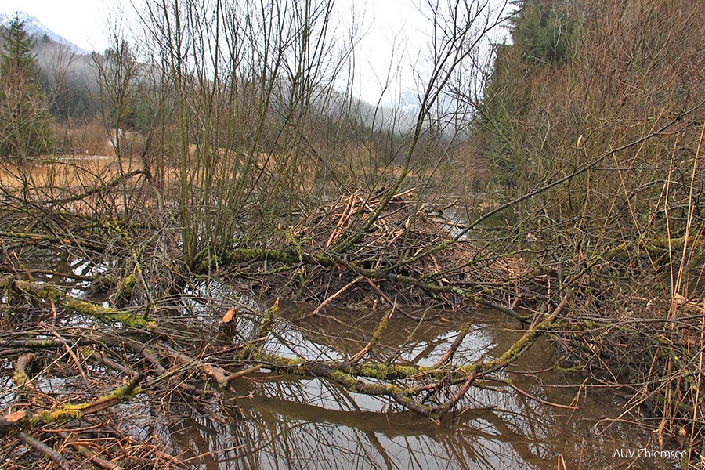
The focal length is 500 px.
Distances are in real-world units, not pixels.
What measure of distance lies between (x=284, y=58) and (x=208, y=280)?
255 centimetres

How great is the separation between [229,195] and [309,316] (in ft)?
6.01

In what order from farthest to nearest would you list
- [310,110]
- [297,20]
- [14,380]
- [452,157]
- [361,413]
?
[452,157] > [310,110] > [297,20] > [361,413] > [14,380]

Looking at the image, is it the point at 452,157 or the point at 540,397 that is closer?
the point at 540,397

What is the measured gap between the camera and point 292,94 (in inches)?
217

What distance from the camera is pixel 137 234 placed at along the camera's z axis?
641cm

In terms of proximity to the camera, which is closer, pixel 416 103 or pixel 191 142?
pixel 191 142

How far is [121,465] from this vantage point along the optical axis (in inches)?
104

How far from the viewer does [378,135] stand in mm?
9062

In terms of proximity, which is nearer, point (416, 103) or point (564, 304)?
point (564, 304)

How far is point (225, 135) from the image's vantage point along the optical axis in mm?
5480

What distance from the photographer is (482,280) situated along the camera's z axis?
658 centimetres

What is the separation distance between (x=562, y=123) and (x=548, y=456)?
23.4ft

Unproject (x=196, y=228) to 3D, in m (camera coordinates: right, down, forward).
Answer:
(-1.73, -0.07, 5.53)

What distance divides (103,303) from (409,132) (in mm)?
5350

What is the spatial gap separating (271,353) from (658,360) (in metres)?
3.19

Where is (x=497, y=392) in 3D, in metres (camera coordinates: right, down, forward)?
(1.23, 1.34, 4.25)

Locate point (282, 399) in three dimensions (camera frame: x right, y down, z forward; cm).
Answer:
(-58, 136, 414)

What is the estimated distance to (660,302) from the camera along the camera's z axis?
4.00 m

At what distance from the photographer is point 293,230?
693 cm

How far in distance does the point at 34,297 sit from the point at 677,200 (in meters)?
6.37

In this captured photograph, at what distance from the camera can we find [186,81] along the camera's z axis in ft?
17.0

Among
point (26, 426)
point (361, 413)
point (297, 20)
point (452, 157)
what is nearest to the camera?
point (26, 426)
